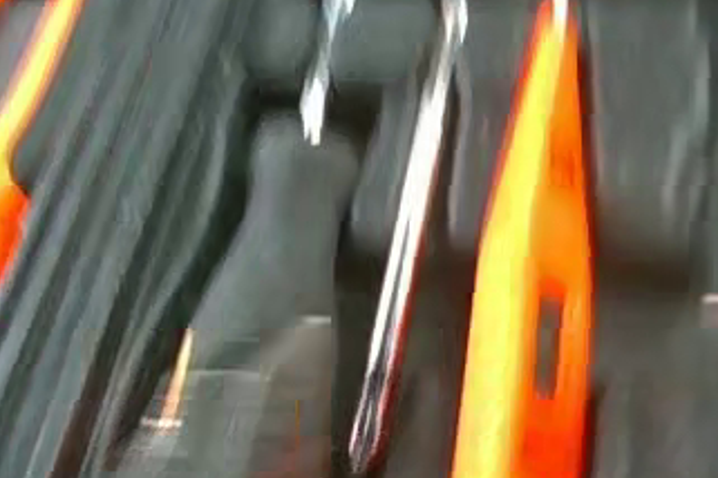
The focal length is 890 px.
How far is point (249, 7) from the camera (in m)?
0.17
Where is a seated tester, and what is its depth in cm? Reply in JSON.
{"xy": [517, 362], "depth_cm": 11.9}
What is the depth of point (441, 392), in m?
0.13
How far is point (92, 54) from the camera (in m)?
0.16
